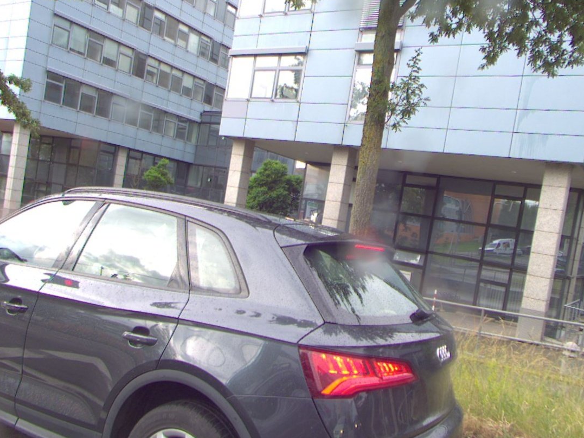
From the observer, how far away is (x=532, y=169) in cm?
1836

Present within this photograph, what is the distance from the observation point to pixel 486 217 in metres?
23.0

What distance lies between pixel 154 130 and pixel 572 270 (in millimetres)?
32605

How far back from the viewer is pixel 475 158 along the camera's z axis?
17.9m

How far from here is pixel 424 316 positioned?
2.67 m

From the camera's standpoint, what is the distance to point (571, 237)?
69.4 feet

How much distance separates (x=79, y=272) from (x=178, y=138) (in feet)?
160

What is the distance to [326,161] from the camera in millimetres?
26097

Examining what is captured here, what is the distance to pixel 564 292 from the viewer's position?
69.5 ft

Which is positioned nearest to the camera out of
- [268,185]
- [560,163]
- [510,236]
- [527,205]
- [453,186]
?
[560,163]

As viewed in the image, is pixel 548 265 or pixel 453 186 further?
pixel 453 186

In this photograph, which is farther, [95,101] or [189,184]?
[189,184]

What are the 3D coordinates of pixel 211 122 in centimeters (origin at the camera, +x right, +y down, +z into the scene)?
(-661, -751, 4379)

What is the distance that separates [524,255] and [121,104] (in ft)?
92.7

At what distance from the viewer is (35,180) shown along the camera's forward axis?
135 ft

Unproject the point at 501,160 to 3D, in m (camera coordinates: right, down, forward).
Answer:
(6.75, -1.82, 17.41)

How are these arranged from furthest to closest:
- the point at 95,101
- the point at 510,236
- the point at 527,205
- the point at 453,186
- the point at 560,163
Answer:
the point at 95,101 > the point at 527,205 > the point at 453,186 > the point at 510,236 > the point at 560,163

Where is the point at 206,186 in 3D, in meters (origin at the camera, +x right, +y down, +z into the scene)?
(-7.53, -2.72, 47.01)

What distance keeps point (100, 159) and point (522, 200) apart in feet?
108

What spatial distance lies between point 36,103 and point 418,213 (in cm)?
2360

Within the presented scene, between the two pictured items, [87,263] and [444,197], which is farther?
[444,197]

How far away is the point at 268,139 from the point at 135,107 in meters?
20.7

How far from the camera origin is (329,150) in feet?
71.9
